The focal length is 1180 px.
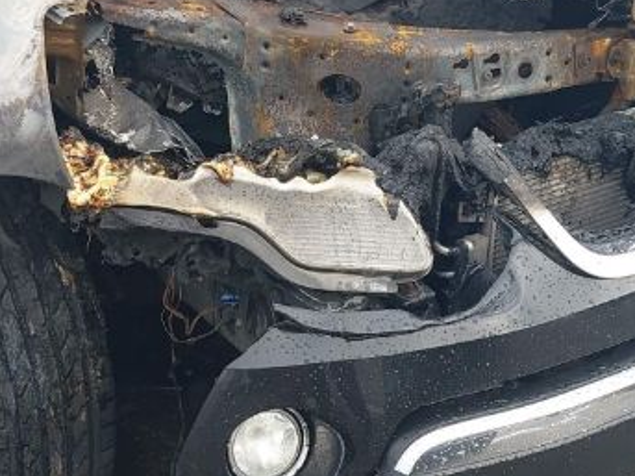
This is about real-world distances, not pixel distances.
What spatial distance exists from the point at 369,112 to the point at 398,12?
350 mm

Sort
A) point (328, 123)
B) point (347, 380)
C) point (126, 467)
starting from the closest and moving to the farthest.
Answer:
point (347, 380), point (328, 123), point (126, 467)

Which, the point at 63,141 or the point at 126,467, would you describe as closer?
the point at 63,141

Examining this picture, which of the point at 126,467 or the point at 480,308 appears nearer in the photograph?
the point at 480,308

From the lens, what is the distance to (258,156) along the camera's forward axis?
1789mm

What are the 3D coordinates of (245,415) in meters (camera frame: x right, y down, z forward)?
(-0.10, 0.24, 1.66)

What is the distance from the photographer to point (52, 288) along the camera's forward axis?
1.94 metres

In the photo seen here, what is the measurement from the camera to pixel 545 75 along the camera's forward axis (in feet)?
7.09

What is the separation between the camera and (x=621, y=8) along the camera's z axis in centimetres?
233

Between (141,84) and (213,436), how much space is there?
0.62 meters

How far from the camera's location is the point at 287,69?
1.94 m

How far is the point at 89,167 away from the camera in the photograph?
5.57 ft

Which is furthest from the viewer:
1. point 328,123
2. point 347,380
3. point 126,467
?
point 126,467

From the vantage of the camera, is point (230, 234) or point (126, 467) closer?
point (230, 234)

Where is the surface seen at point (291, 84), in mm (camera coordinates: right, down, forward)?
(-43, -255, 1951)

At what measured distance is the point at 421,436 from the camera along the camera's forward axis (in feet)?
5.65

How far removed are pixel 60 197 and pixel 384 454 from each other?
2.00ft

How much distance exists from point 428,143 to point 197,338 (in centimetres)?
50

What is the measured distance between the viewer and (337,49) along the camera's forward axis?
6.45 feet

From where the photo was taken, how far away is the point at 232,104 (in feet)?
6.27

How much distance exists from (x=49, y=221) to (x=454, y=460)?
0.77 m

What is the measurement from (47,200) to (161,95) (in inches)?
11.3

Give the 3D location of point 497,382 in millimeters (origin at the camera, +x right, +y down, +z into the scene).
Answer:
(256, 205, 1759)
